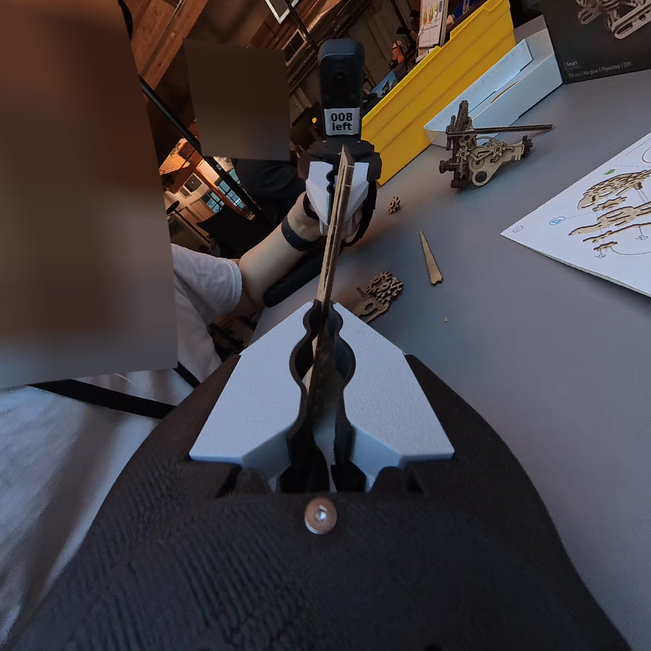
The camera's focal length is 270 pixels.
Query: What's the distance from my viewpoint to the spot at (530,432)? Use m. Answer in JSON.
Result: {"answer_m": 0.114}
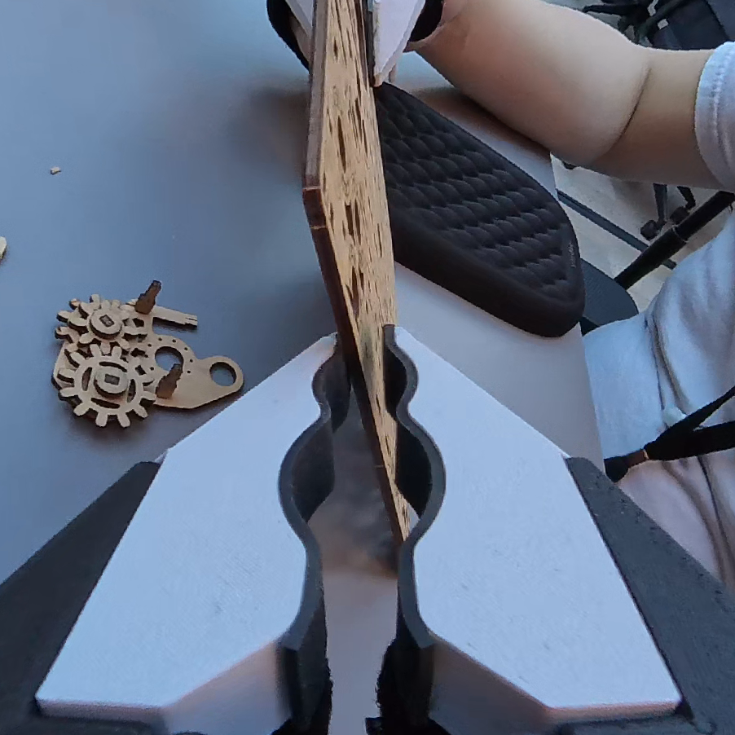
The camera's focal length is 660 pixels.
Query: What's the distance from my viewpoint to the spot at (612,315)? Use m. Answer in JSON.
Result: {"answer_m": 0.689}
